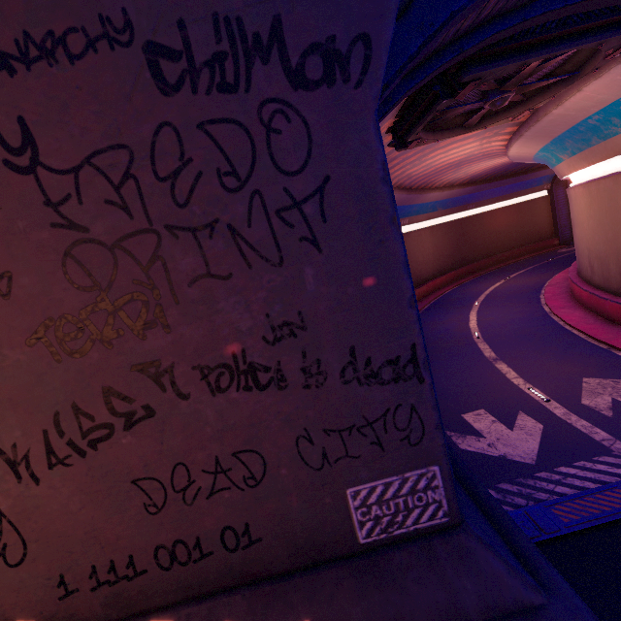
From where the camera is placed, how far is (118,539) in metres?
2.86

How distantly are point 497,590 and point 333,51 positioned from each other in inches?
185

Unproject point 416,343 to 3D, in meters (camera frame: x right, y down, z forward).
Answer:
(0.93, 0.29, 2.73)

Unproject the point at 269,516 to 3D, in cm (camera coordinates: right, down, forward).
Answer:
(-39, 193, 290)

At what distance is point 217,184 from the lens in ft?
8.05

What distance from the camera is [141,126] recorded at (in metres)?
2.37

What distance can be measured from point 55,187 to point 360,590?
4318 mm

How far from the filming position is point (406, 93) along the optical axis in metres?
6.80

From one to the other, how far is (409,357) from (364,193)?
1.45m

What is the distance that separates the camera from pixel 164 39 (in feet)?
7.51

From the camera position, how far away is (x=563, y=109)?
43.4ft

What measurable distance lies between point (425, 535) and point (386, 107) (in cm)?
765

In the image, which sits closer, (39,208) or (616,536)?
(39,208)

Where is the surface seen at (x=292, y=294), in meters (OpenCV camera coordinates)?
(-0.15, -0.13, 2.61)

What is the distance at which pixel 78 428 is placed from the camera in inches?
106

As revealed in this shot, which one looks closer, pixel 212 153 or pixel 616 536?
pixel 212 153

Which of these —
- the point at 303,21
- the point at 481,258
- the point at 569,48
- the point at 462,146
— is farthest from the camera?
the point at 481,258

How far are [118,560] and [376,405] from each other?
9.21ft

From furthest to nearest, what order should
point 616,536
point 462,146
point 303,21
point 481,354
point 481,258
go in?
point 481,258
point 462,146
point 481,354
point 616,536
point 303,21

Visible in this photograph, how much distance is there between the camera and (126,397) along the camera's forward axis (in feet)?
8.76

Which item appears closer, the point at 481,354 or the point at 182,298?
the point at 182,298

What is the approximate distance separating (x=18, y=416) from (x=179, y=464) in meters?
1.40

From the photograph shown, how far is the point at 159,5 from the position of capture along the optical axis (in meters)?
2.26
